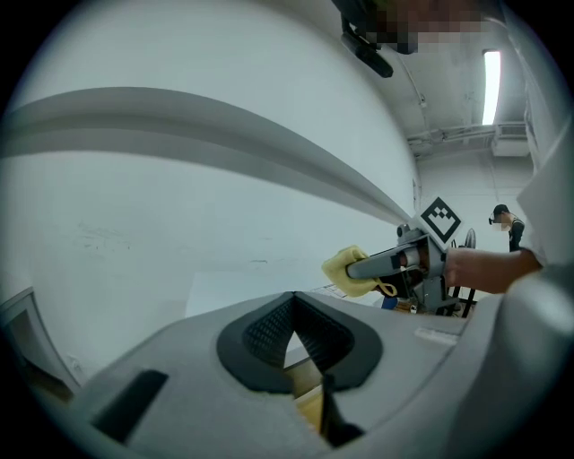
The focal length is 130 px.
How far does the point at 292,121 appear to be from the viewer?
1.460 feet

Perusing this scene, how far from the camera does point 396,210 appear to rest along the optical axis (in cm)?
133.3

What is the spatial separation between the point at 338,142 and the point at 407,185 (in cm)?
162.4

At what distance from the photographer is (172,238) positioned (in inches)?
14.59

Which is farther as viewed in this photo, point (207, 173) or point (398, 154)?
point (398, 154)

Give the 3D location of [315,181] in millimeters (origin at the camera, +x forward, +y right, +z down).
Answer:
(708, 143, -254)

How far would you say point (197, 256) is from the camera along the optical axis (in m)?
0.42

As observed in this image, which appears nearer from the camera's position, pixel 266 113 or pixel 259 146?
pixel 266 113

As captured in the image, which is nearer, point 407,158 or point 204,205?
point 204,205

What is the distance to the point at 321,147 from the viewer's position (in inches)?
20.89

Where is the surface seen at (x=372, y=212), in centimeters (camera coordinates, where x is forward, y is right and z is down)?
(110.9, 75.7, -13.8)

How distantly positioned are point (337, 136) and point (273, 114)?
36.7 centimetres

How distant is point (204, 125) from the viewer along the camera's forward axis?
0.39 m

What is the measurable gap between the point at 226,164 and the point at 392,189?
52.28 inches

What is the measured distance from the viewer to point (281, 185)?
594 mm

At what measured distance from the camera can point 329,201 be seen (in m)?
0.77

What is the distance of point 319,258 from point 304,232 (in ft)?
0.62
